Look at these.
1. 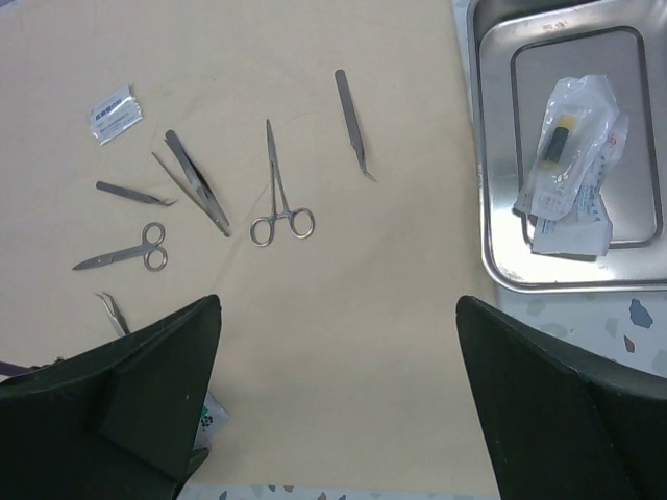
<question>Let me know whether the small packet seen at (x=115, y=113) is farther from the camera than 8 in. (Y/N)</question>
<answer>Y</answer>
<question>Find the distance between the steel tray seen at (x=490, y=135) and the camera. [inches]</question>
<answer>13 in</answer>
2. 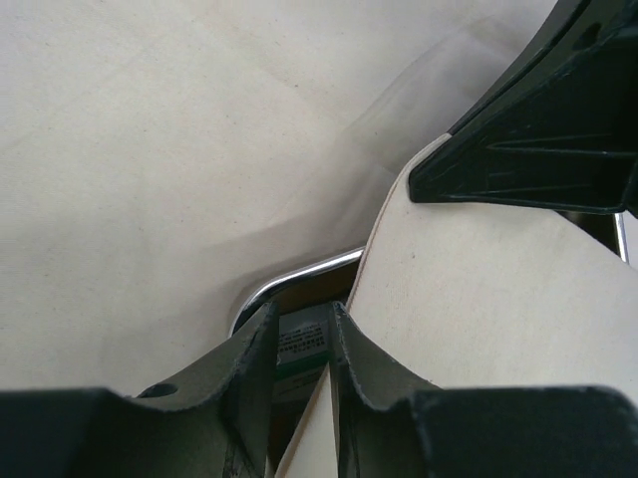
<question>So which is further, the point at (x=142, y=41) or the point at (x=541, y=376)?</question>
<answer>the point at (x=541, y=376)</answer>
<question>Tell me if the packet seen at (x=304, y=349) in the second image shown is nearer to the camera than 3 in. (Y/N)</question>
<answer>N</answer>
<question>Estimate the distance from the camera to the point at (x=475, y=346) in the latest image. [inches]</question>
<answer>8 in</answer>
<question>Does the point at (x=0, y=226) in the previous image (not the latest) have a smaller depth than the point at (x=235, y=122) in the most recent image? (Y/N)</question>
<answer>N</answer>
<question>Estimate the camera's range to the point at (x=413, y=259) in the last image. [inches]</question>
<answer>7 in</answer>
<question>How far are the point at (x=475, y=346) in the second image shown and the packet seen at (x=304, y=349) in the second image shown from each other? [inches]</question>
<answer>3 in</answer>
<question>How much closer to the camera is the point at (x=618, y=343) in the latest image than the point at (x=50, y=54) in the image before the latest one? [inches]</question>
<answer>11 in</answer>
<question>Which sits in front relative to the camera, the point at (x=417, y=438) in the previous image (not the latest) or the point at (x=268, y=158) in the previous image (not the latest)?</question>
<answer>the point at (x=417, y=438) in the previous image (not the latest)</answer>
